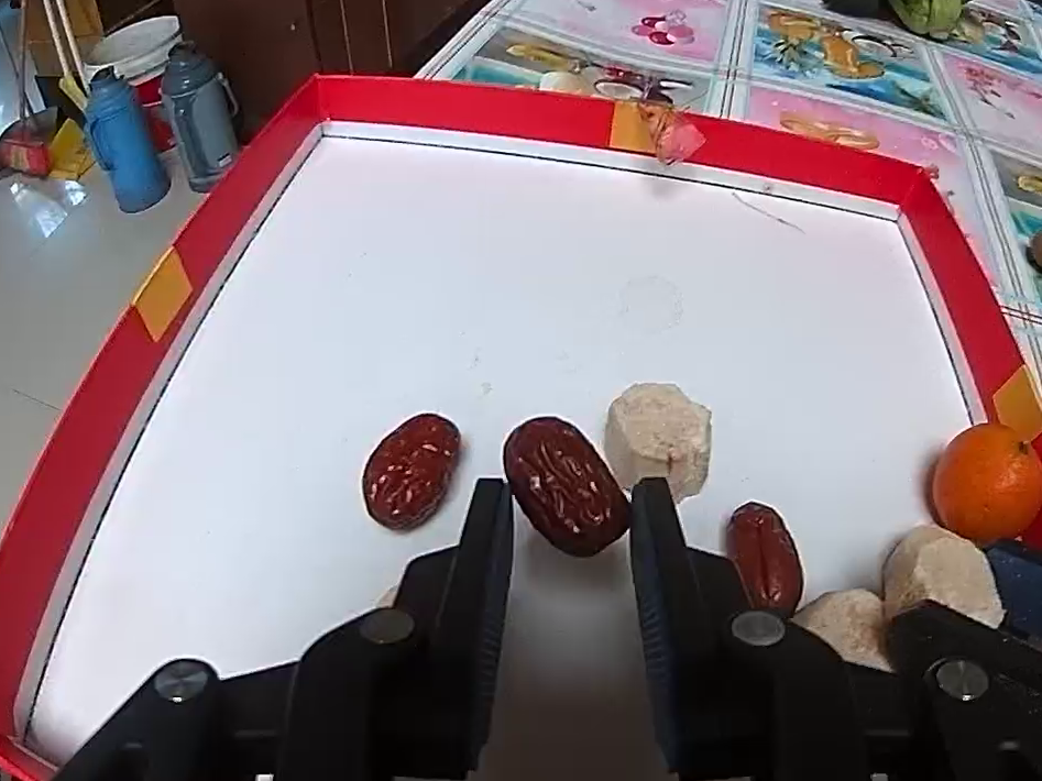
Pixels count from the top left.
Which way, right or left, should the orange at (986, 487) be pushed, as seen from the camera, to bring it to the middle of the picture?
Left
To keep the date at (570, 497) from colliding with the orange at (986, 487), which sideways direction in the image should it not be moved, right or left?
Right
